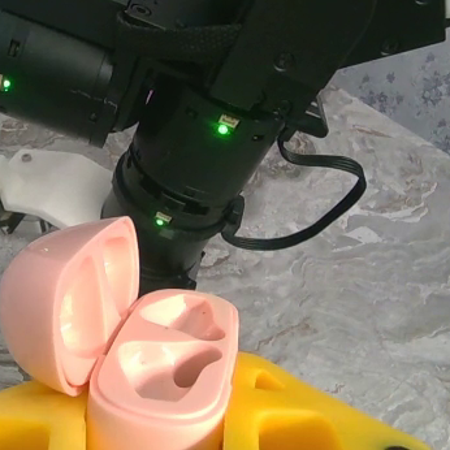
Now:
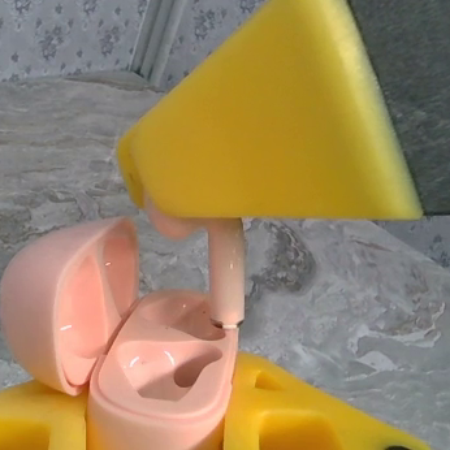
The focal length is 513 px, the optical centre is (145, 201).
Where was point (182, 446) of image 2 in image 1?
moved
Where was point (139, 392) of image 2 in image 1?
moved
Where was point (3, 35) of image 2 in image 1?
out of view
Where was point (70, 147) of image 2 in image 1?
hidden
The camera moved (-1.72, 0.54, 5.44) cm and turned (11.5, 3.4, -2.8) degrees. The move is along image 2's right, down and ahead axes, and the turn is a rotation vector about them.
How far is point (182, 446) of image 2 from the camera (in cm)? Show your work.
In image 1: it moved, so can't triangulate
Depth by eye ≈ 6.5 cm
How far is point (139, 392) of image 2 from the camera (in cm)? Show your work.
In image 1: it moved, so can't triangulate
Depth by eye ≈ 7.6 cm
